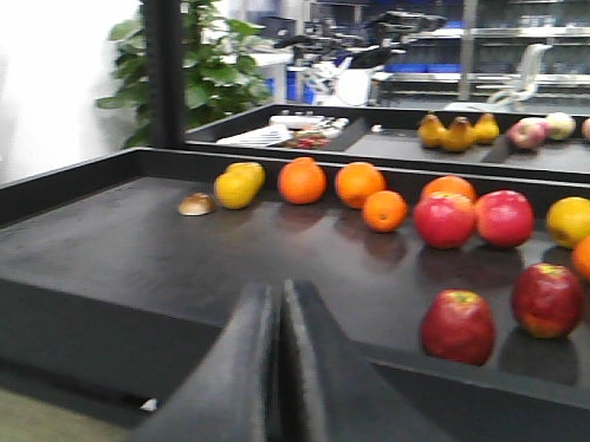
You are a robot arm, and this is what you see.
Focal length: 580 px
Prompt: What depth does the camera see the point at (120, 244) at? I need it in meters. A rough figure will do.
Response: 1.00 m

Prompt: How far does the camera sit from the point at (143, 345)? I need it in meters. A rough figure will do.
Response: 0.65 m

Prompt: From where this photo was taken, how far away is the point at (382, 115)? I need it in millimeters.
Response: 2009 mm

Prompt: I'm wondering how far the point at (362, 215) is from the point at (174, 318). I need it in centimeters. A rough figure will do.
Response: 60 cm

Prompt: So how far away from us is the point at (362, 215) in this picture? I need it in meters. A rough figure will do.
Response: 1.16 m

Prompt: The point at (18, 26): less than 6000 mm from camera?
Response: yes

